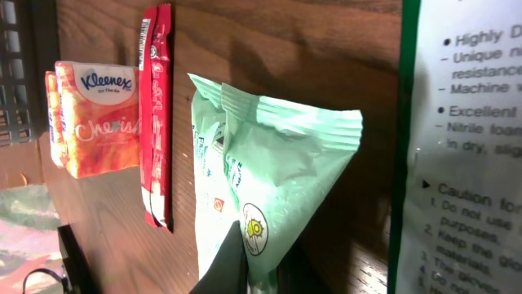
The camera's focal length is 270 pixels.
- how long the tissue packet at [96, 86] is? Tell me briefly.
- 2.8 in, roughly.
- I'd like the distance from the camera to the pale green packet at [290, 147]. Tell me briefly.
- Roughly 3.1 in from the viewpoint.
